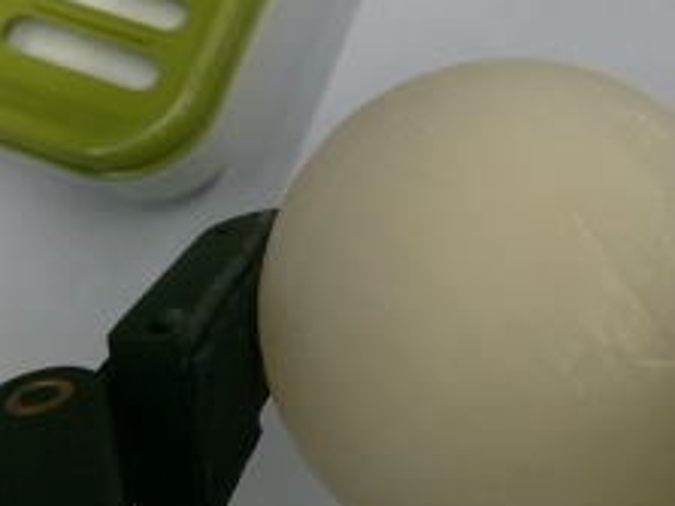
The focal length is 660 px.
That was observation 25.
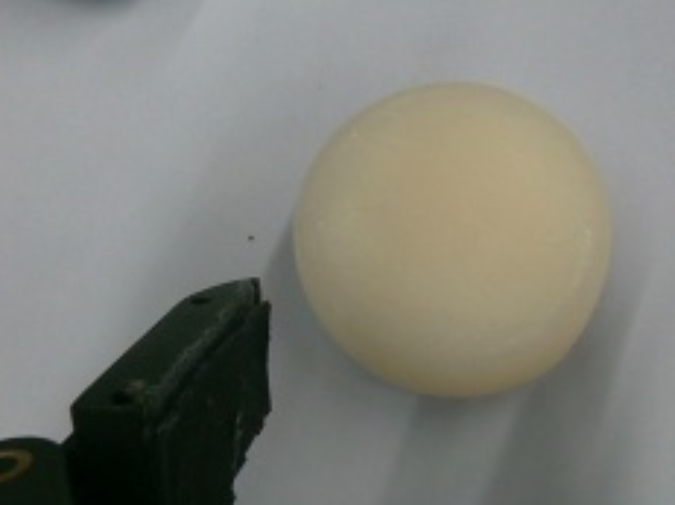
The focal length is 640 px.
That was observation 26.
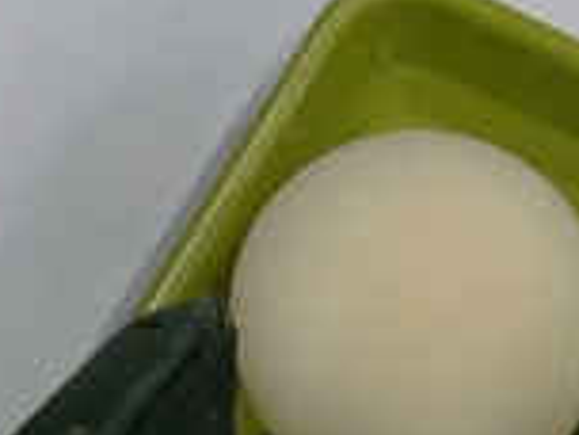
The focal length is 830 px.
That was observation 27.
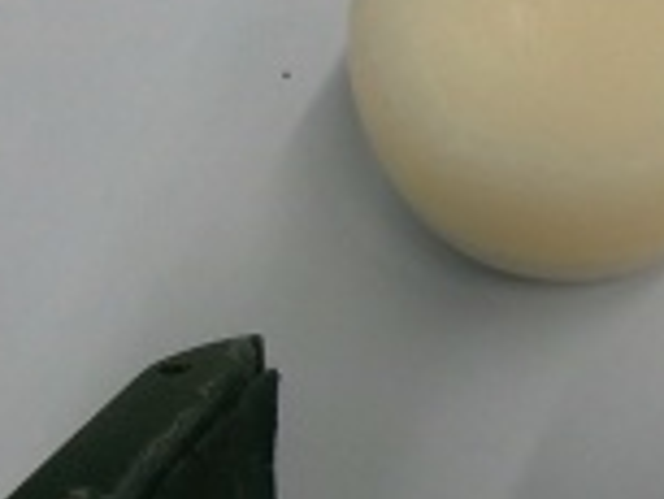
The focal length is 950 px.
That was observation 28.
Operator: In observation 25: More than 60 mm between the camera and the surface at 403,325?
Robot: yes
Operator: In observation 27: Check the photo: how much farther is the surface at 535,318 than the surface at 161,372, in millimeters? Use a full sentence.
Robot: The surface at 535,318 sits deeper in the scene than the surface at 161,372, by 54 mm.
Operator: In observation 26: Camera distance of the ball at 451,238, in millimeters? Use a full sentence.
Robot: The distance between the lens and the ball at 451,238 is 119 mm.
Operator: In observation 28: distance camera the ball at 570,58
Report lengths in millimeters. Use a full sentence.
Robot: The camera is separated from the ball at 570,58 by 127 mm.
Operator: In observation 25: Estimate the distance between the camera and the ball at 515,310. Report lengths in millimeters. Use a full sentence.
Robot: The estimated depth of the ball at 515,310 from the camera is 72 mm.
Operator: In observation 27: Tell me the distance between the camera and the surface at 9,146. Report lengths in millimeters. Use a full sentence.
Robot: The surface at 9,146 has a depth from the camera of 208 mm.
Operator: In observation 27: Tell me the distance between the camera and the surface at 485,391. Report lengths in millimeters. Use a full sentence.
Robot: The range from the camera to the surface at 485,391 is 132 mm.
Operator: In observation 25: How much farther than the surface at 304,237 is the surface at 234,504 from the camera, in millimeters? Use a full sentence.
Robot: The distance from the camera to the surface at 234,504 exceeds that to the surface at 304,237 by 78 mm.
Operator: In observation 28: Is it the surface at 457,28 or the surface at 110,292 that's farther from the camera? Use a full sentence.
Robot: When the surface at 457,28 and the surface at 110,292 are compared by camera distance, the farther is the surface at 110,292.
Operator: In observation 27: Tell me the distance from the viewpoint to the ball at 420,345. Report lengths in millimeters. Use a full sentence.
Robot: The distance between the lens and the ball at 420,345 is 135 mm.
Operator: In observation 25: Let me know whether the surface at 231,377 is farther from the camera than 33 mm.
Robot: yes
